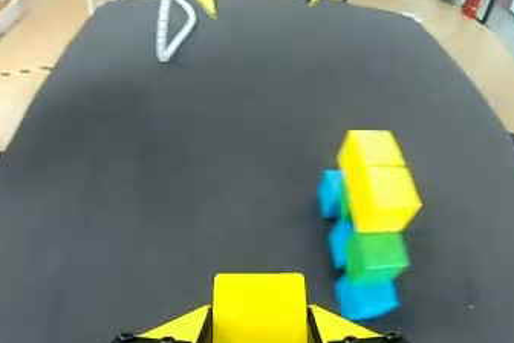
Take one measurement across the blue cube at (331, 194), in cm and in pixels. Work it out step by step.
Physical span ≈ 3.9 cm
Endpoints: (331, 170), (331, 218)
Apparent span = 218 − 170 = 48 px
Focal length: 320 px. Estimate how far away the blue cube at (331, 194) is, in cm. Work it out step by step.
Distance = focal length × physical span ÷ apparent span = 320 × 3.9 ÷ 48 = 26.0 cm
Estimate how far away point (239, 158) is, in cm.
29.7
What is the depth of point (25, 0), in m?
2.378
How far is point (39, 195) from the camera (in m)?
0.245
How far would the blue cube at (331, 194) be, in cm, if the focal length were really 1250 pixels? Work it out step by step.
Distance = focal length × physical span ÷ apparent span = 1250 × 3.9 ÷ 48 = 101.6 cm
